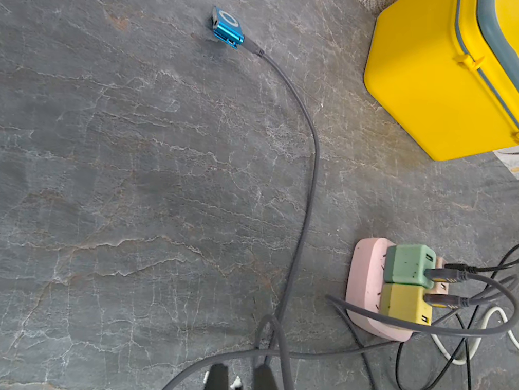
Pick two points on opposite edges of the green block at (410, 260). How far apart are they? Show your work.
Real size ≈ 4.1 cm
Opposite edges: (408, 284), (412, 244)
Size in pixels = √((412 - 408)² + (284 - 244)²) = 40 px
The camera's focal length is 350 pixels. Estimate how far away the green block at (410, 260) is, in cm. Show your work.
Distance from the camera = focal length · real size / size in pixels = 350 · 4.1 / 40 = 35.9 cm
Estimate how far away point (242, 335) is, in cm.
31.5
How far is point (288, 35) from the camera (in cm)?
40.8
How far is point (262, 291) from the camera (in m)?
0.334
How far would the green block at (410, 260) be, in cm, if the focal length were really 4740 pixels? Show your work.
Distance from the camera = focal length · real size / size in pixels = 4740 · 4.1 / 40 = 485.9 cm
